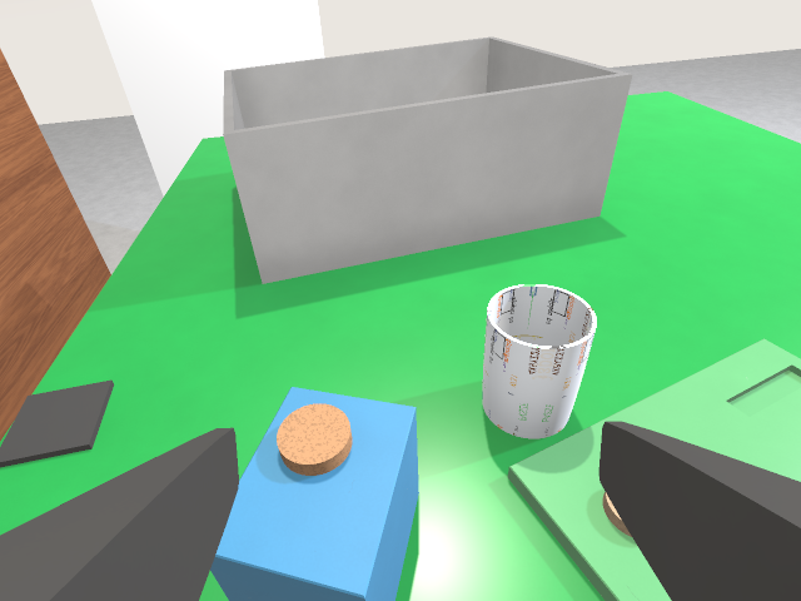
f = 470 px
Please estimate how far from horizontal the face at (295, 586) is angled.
90 deg
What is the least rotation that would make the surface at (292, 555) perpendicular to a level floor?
90 deg
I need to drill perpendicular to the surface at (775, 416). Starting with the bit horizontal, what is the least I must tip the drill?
90 deg
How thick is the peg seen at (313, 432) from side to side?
1.0 inches
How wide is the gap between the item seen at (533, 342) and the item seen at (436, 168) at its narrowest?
5.7 inches
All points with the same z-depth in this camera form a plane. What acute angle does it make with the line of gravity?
37 deg
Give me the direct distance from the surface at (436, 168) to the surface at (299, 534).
10.7 inches
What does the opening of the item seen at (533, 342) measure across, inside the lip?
1.7 inches
